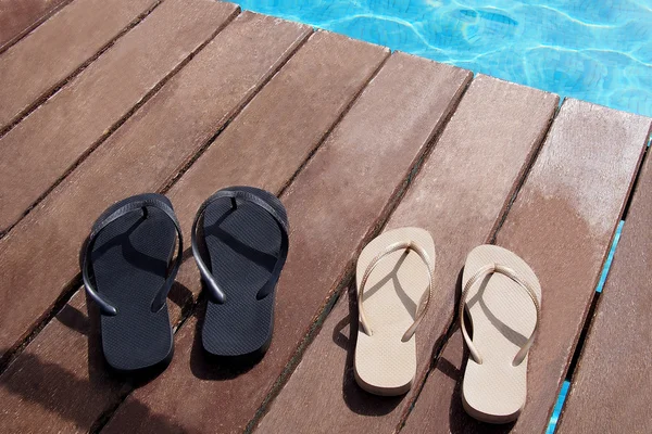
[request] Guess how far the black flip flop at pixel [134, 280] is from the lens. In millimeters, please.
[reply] 1491 mm, roughly.
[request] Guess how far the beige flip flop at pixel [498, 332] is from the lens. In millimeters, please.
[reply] 1438 mm, roughly.
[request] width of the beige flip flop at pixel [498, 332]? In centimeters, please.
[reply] Probably around 9.9 cm.
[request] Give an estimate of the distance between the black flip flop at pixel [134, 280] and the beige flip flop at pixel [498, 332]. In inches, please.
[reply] approx 20.4 in
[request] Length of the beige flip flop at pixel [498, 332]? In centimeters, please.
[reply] It measures roughly 24.0 cm.
